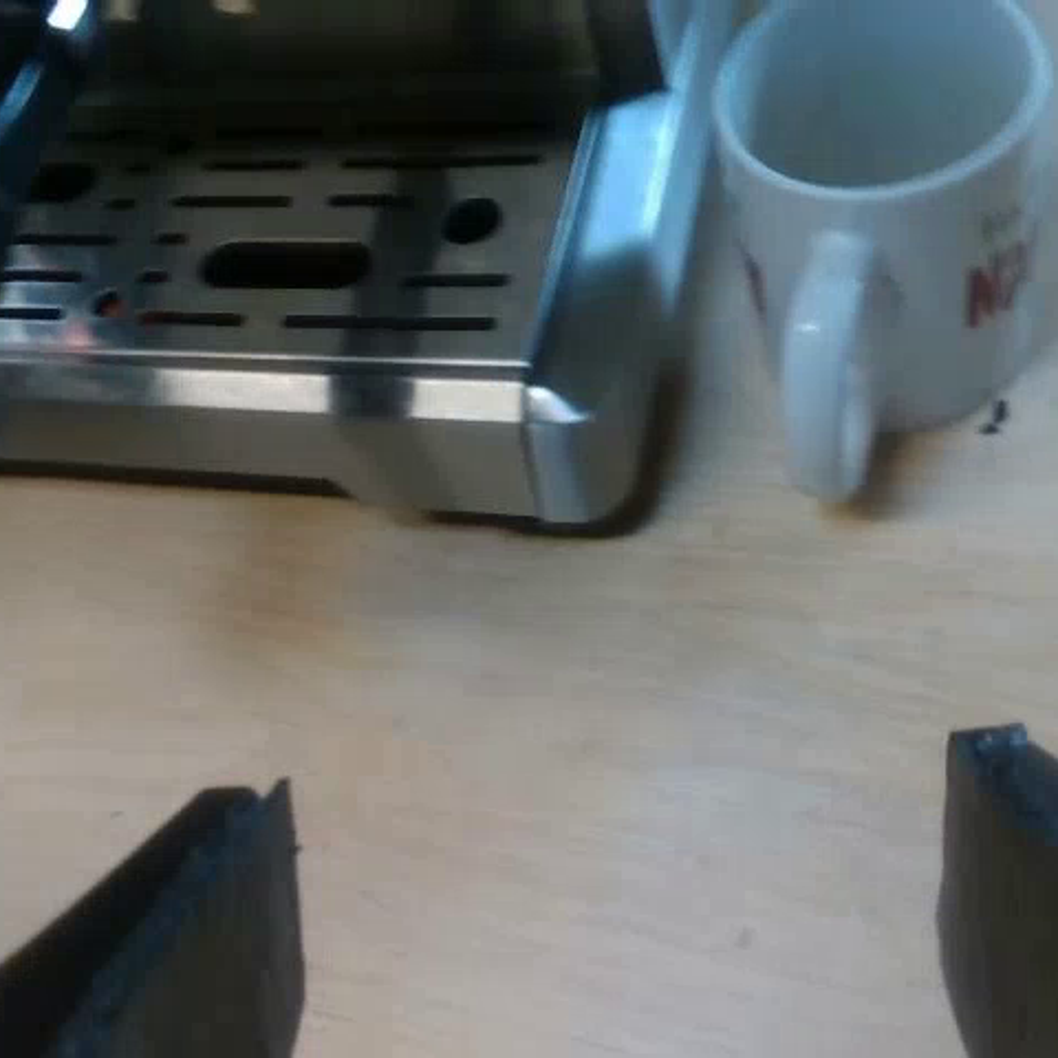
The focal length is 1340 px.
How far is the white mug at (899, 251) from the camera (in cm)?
34.8
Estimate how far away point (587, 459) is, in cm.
36.8
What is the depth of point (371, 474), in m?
0.393
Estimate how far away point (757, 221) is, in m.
0.346
